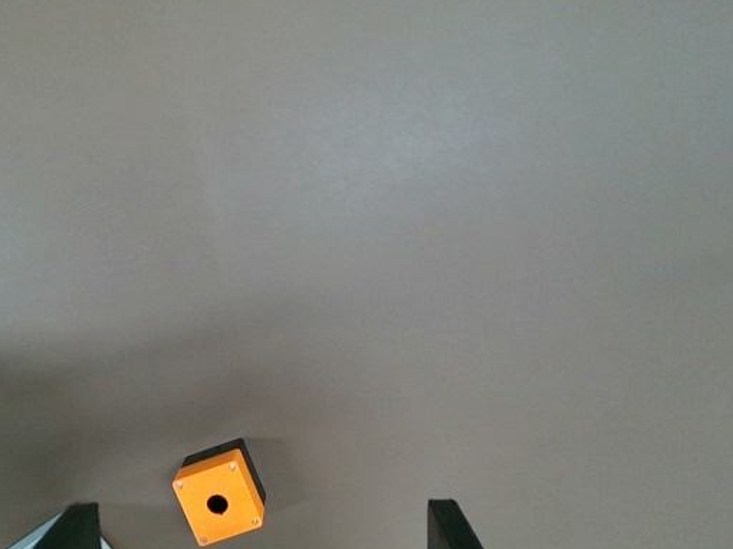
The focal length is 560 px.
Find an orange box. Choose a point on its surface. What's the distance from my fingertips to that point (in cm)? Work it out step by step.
Where the fingertips would meet: at (264, 509), depth ≈ 16.4 cm
Orange box: at (219, 490), depth ≈ 56.7 cm
Ahead = object depth - fingertip depth = 56.7 - 16.4 = 40.3 cm
Right of the fingertips ≈ -7.3 cm
Down from the fingertips ≈ 12.8 cm
Straight-line distance = √(ahead² + right² + down²) = √(40.3² + (-7.3)² + 12.8²) = 42.9 cm
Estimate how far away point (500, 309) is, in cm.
59.5
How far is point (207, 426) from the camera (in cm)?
62.2
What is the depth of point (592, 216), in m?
0.577
